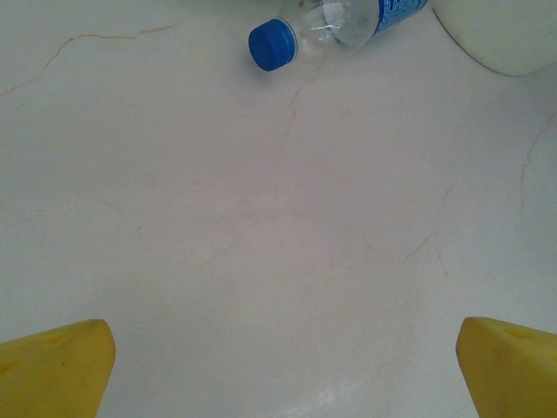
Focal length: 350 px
In the comparison between the blue-capped bottle @ column 339, row 25 and the spot at pixel column 447, row 194, the closer to the camera is the blue-capped bottle @ column 339, row 25.
The camera sees the spot at pixel column 226, row 173 at a depth of nine inches.
The blue-capped bottle @ column 339, row 25 and the spot at pixel column 233, row 275 sit about eight inches from each other.
Between the spot at pixel column 233, row 275 and the spot at pixel column 471, row 92, the object deeper in the scene is the spot at pixel column 471, row 92.
From where the picture was taken, the spot at pixel column 215, row 238 is about nine inches away.
